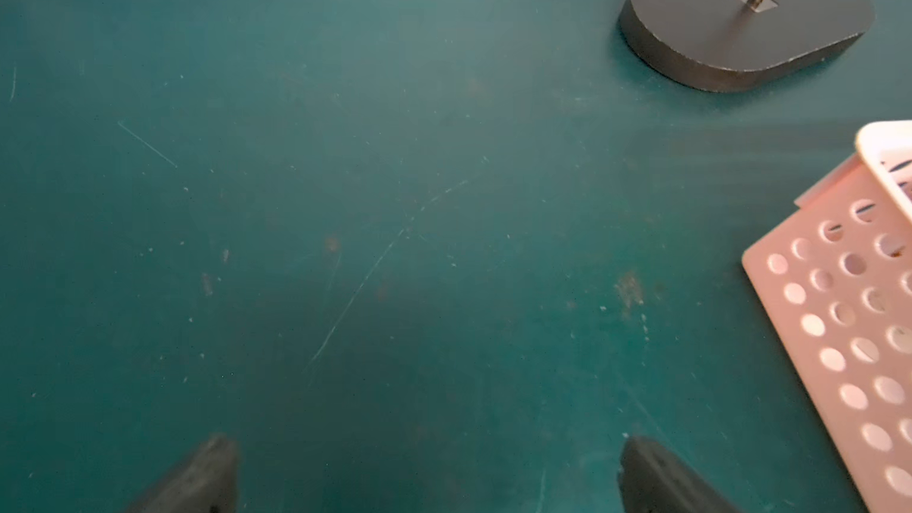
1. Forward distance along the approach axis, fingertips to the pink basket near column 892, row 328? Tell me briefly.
Around 2.3 inches to go.
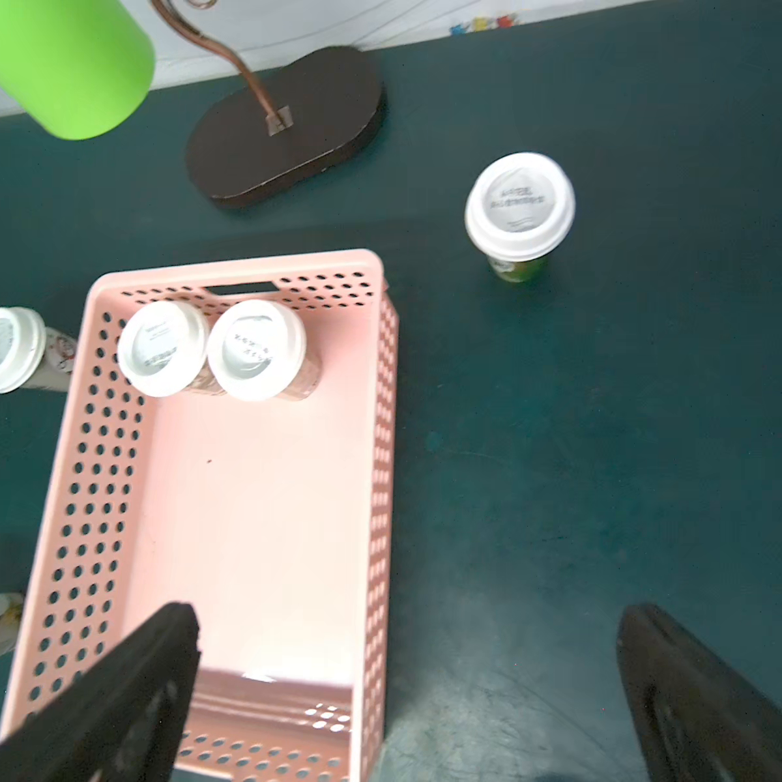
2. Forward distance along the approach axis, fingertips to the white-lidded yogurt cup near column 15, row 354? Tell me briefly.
Around 11.0 inches to go.
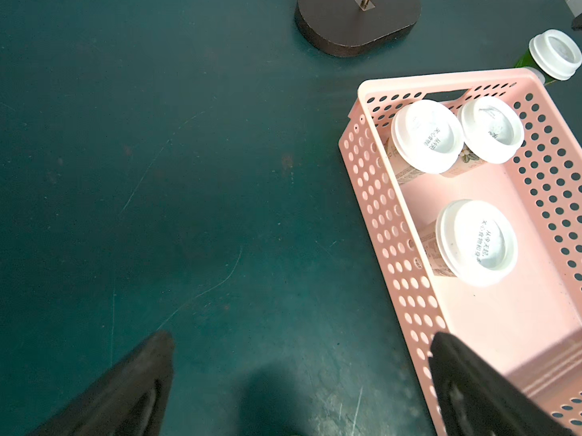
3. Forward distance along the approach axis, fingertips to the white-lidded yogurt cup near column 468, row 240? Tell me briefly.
Around 5.1 inches to go.
